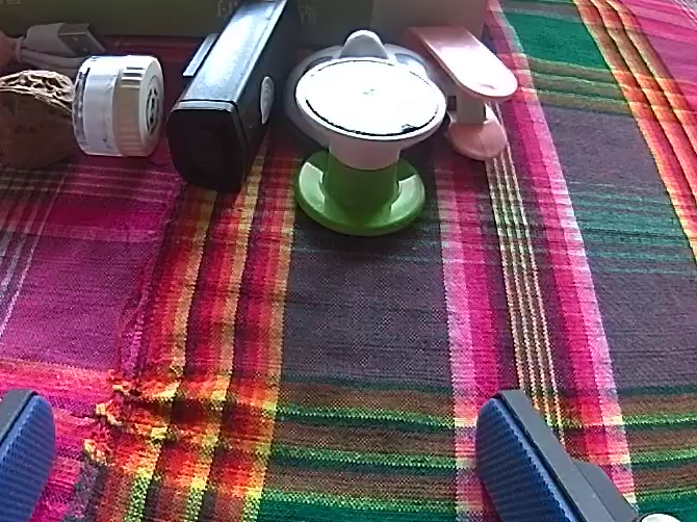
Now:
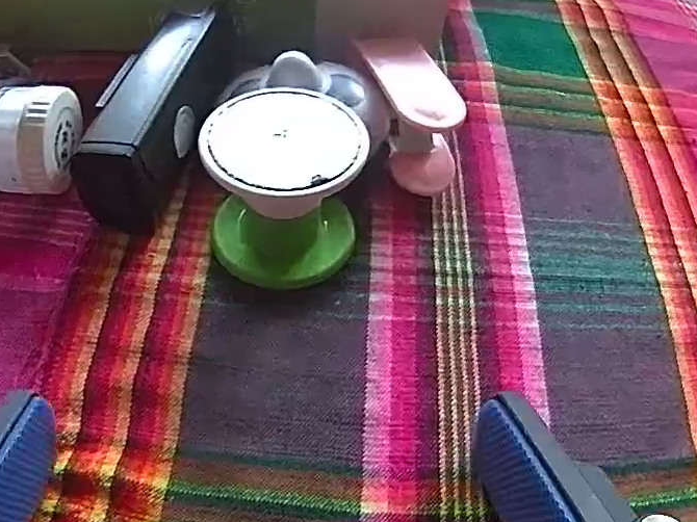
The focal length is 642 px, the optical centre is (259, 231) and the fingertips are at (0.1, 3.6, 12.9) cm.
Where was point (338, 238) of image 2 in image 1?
[411, 193]
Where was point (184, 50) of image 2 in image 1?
[264, 26]
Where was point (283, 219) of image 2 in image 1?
[370, 170]
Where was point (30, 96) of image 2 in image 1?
[122, 63]
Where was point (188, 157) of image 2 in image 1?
[268, 124]
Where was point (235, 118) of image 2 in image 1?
[325, 79]
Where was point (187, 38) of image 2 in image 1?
[265, 17]
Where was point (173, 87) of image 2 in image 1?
[259, 57]
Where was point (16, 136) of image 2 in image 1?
[111, 98]
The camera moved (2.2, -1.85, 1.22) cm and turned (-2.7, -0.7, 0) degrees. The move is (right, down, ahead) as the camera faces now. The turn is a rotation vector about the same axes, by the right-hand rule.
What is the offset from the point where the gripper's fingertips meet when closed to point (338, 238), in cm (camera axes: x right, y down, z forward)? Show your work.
Same point in image 1: (411, 193)
Lens distortion: small
Corrected for the turn = (411, 193) rotated by (2.7, 0.7, 0) degrees = (420, 162)
Shift in x = 420 − 338 = 82 px
Pixels from centre = 420 − 259 = 161 px
Depth = (focal length × move right − pixels from centre × move ahead) ÷ shift = (642 × 2.2 − 161 × 1.22) ÷ 82 = (1412.4 − 196.42) ÷ 82 = 1215.98 ÷ 82 = 14.8 cm
Right of the camera = (x − centre x) × depth ÷ focal length = (338 − 259) × 14.8 ÷ 642 = 1.8 cm
Down from the camera = (y − centre y) × depth ÷ focal length = (238 − 231) × 14.8 ÷ 642 = 0.2 cm
From the fingertips = (right, down, depth) − fingertips = (1.8, 0.2, 14.8) − (0.1, 3.6, 12.9) = (1.7, -3.4, 1.9) cm
Would the fingertips close on that exact spot? no
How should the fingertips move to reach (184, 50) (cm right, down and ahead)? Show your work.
Same point in image 1: (264, 26)
Lens distortion: small
Corrected for the turn = (264, 26) rotated by (2.7, 0.7, 0) degrees = (272, -8)
Shift in x = 272 − 184 = 88 px
Pixels from centre = 272 − 259 = 13 px
Depth = (focal length × move right − pixels from centre × move ahead) ÷ shift = (642 × 2.2 − 13 × 1.22) ÷ 88 = (1412.4 − 15.86) ÷ 88 = 1396.54 ÷ 88 = 15.9 cm
Right of the camera ≈ -1.9 cm
Down from the camera ≈ -4.6 cm
From the fingertips = (right, down, depth) − fingertips = (-1.9, -4.6, 15.9) − (0.1, 3.6, 12.9) = (-2.0, -8.2, 3.0) cm
Would the fingertips close on that exact spot? no
